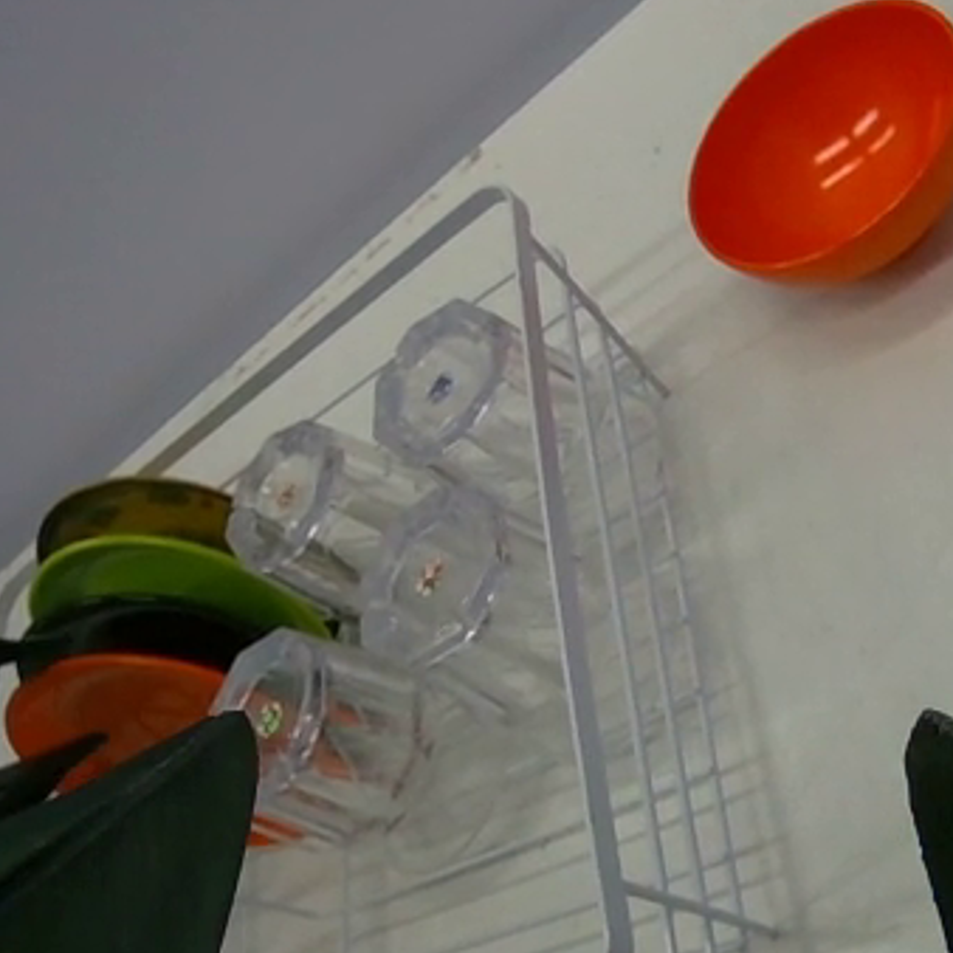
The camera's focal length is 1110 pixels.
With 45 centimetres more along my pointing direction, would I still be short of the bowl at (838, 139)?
no
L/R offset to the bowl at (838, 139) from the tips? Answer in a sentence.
The arm's lateral step to align the jaws with the bowl at (838, 139) is 10.2 centimetres to the right.
